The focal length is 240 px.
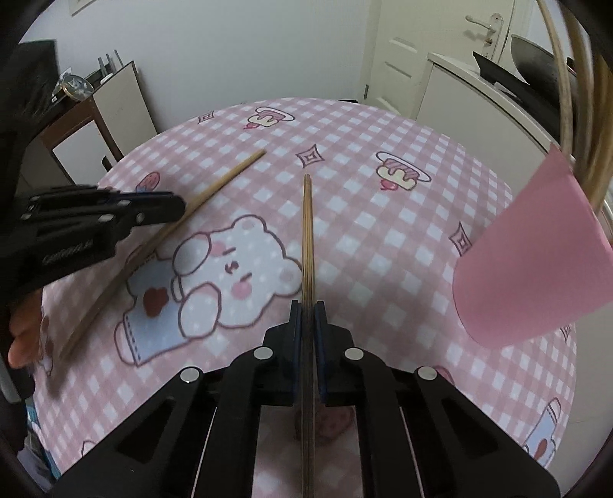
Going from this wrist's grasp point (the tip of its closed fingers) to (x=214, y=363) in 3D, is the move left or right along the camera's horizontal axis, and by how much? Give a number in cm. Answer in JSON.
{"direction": "left", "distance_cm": 5.0}

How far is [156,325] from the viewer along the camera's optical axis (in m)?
0.119

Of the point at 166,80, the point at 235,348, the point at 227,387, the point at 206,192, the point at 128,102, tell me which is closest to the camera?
the point at 227,387

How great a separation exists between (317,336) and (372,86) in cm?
159.9

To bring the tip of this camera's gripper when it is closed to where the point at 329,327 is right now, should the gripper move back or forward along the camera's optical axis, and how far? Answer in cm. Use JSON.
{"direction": "back", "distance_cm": 3.2}

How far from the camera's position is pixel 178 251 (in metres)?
0.144

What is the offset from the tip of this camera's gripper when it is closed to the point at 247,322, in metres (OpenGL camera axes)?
(-0.033, -0.003, 0.006)

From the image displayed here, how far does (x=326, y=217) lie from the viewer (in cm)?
15.9

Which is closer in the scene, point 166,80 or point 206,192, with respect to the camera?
point 206,192

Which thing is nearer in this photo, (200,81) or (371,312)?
(371,312)

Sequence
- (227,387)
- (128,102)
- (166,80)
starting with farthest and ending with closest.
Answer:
(166,80)
(128,102)
(227,387)

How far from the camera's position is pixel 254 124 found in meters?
0.220

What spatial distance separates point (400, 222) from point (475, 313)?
8.2 centimetres

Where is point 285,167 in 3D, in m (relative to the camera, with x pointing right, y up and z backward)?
(-0.016, 0.066, -0.184)

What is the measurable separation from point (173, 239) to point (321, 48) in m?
1.494

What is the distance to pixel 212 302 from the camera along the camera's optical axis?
0.128m

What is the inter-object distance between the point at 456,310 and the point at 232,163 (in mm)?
205

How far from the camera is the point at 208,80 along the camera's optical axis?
102.1 centimetres

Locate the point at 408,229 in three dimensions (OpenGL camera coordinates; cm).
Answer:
(7.2, 1.4, -15.5)

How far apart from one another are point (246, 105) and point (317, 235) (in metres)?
0.209

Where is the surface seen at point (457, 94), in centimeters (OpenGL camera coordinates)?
(28.1, 28.6, -29.8)

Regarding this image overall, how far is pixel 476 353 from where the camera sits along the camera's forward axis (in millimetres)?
111

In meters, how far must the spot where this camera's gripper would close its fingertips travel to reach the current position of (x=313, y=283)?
0.019

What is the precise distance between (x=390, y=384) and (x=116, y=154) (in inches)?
40.87

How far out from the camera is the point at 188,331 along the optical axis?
0.119 m

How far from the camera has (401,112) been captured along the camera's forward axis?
1074 millimetres

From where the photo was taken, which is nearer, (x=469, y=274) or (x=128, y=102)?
(x=469, y=274)
